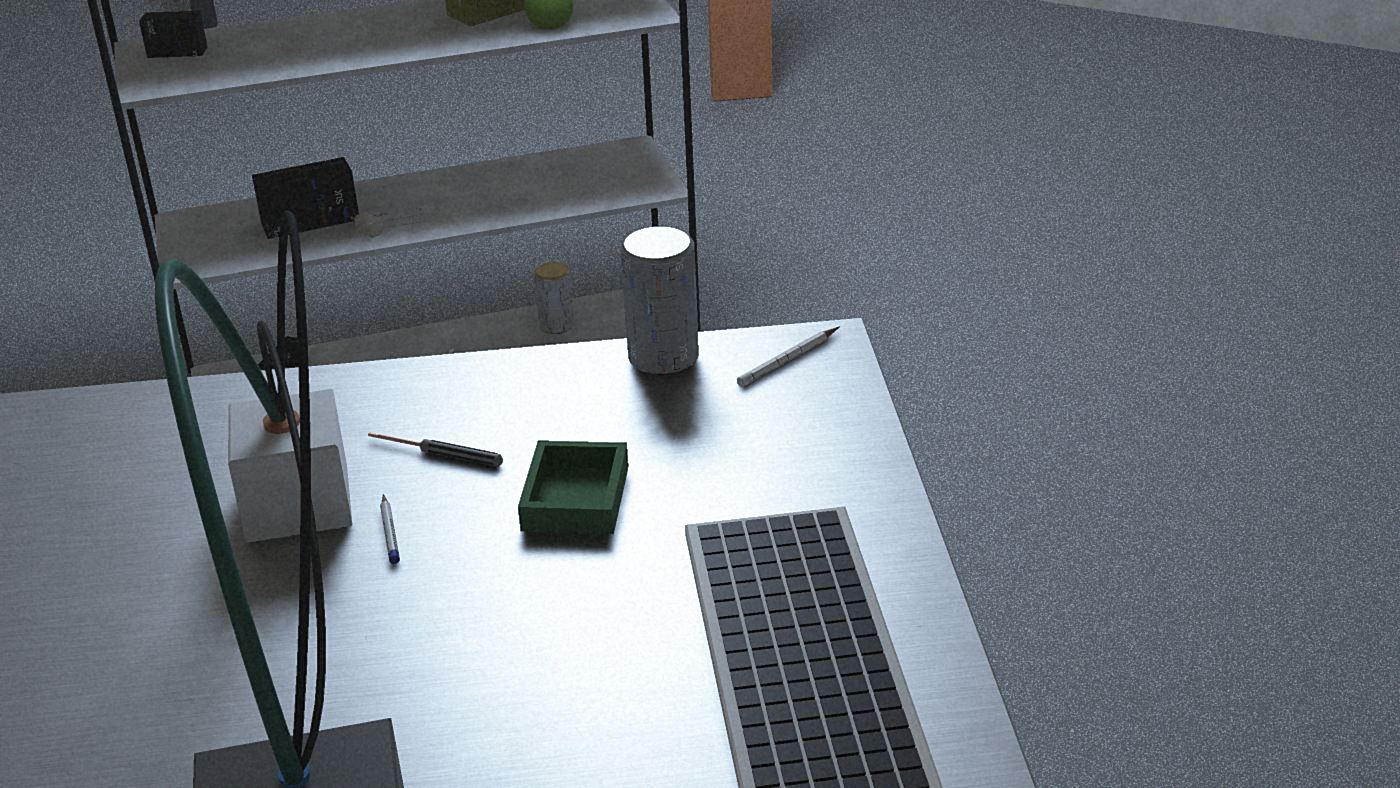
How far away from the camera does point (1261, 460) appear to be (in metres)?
2.840

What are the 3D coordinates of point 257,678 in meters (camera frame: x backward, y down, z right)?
(-0.992, 0.163, -0.254)

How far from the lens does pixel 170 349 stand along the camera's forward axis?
1092 mm

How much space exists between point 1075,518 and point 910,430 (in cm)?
34.8

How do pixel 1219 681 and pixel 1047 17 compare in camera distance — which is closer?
pixel 1219 681

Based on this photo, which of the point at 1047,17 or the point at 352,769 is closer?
the point at 352,769

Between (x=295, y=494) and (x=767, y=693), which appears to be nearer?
(x=767, y=693)

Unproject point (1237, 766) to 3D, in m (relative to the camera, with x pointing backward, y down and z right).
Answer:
(-2.273, 0.490, 0.707)

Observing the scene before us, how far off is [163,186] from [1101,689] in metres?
2.437

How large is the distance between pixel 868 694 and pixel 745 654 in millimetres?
95

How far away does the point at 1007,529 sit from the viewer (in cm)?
271.1

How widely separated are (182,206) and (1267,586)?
2.406 m

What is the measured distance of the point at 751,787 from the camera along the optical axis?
113.0 centimetres

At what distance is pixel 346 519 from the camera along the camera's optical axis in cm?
139.8

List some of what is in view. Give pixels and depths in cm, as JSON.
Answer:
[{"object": "pencil", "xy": [784, 357], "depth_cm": 158.2}, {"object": "can", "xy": [660, 300], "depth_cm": 153.1}]

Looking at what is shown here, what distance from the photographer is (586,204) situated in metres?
2.982

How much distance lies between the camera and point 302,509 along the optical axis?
1003 mm

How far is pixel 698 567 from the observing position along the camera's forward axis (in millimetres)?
1323
